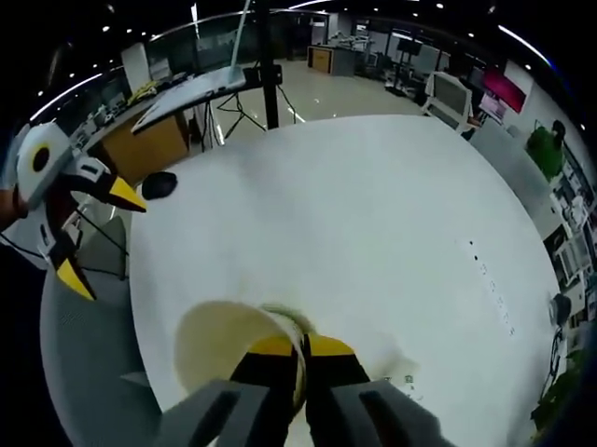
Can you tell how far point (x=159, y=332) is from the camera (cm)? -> 20.3 cm.
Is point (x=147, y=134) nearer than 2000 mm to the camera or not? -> Yes.
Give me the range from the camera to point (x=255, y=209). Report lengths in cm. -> 31.0 cm.
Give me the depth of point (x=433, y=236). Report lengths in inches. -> 11.4 in.
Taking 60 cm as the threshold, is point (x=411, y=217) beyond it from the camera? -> No.
